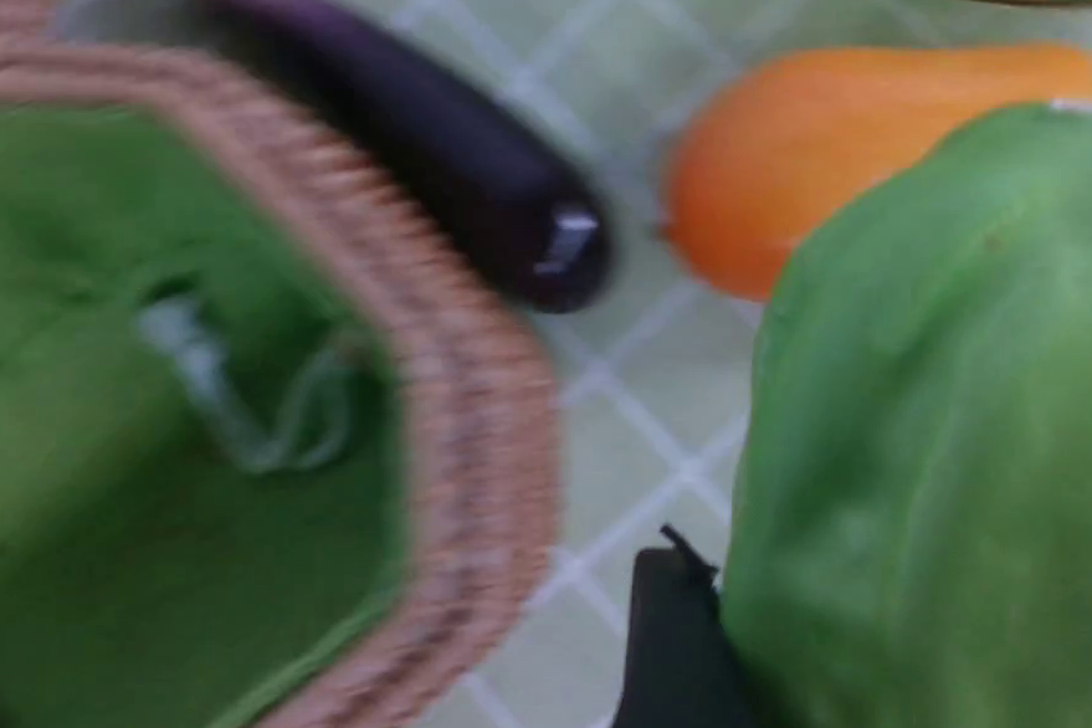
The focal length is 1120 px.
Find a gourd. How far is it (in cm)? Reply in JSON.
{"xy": [832, 117], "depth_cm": 29.5}
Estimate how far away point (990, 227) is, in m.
0.087
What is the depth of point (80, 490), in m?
0.353
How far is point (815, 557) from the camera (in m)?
0.092
